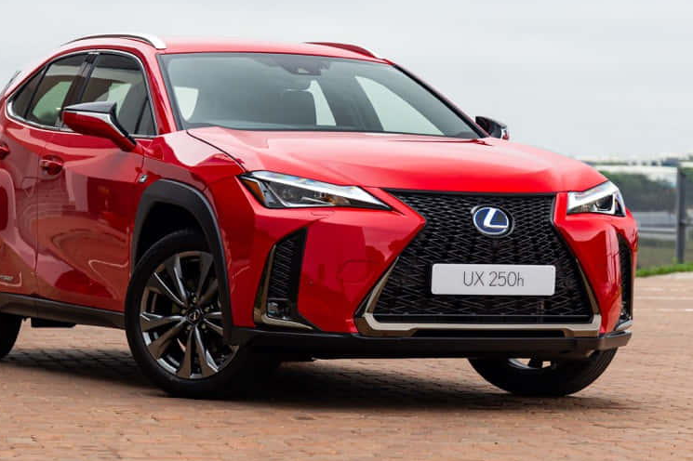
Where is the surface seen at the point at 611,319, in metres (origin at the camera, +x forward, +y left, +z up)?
(8.76, -1.21, -0.41)

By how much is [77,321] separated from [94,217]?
0.62 m

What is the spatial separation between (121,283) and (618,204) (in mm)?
2411

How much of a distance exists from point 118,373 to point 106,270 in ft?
3.81

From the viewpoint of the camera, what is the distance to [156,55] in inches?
383

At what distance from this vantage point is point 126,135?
30.4ft

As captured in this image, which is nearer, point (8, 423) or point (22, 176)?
point (8, 423)

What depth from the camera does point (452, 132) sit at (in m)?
9.78

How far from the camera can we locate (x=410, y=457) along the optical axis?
7.03 m

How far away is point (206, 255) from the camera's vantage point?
8.58 meters

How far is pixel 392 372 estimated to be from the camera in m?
10.9

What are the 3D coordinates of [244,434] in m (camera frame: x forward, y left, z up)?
(7.61, 0.41, -0.81)

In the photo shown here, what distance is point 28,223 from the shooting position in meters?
10.3

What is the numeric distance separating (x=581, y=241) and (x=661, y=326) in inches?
276

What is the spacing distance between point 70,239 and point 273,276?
190 centimetres

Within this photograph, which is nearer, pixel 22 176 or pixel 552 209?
pixel 552 209

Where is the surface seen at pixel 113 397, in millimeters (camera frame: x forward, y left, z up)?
(8984, 1094, -785)

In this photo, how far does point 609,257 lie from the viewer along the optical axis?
8.70m

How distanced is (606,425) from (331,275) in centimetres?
135

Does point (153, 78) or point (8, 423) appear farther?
point (153, 78)

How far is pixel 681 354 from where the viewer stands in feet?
40.9
